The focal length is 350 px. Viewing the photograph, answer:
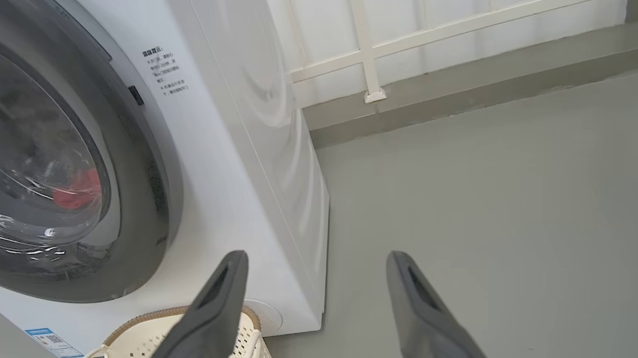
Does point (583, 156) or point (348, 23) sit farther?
point (348, 23)

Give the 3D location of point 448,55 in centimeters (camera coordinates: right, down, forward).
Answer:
(50.2, -47.7, 146.7)

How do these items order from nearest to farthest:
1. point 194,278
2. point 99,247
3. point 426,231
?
point 99,247 → point 194,278 → point 426,231

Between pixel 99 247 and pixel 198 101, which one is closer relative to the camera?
pixel 198 101

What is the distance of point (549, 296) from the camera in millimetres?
570

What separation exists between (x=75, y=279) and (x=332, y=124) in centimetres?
99.2

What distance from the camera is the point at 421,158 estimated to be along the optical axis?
1.08 meters

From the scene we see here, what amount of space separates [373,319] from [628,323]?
0.39m

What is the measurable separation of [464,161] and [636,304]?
54.1 cm

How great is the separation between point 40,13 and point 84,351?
2.238ft

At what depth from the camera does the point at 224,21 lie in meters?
0.49

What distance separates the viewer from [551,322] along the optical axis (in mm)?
530

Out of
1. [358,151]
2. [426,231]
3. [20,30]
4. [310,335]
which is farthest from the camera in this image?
[358,151]

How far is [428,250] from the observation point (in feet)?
2.43

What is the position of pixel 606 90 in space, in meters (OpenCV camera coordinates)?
(0.864, -0.264, 1.104)

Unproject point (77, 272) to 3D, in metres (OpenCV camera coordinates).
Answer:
(-0.363, 0.138, 0.491)

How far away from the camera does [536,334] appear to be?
20.44 inches

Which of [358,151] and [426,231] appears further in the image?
[358,151]

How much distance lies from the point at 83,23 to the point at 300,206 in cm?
42.0

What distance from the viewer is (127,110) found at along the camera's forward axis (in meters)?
0.35

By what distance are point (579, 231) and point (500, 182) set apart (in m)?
0.23

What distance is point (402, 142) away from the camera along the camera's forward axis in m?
1.20

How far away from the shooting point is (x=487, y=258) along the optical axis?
0.68m
